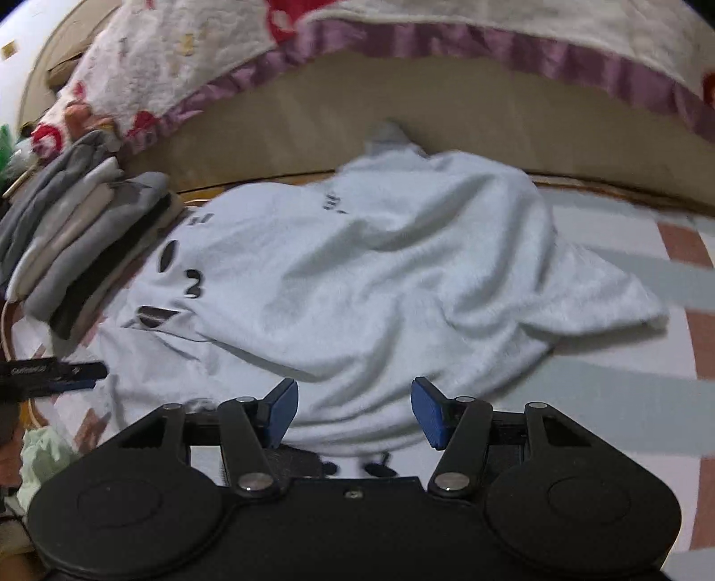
Query: Need the closer of pixel (162, 365) and pixel (489, 140) to the camera.
Result: pixel (162, 365)
Query: How far from pixel (456, 34) is pixel (162, 365)?
Result: 47.8 cm
Query: I want to know how far pixel (319, 275) is from the camera.
Result: 32.3 cm
Query: Could you estimate how far pixel (553, 301) is from the camera?
Result: 22.6 cm
Query: What depth would a depth sensor at the camera report for pixel (553, 323)?
Result: 21.4 cm
Query: Given 60 cm, is pixel (456, 34) nearer the camera than that?
Result: yes
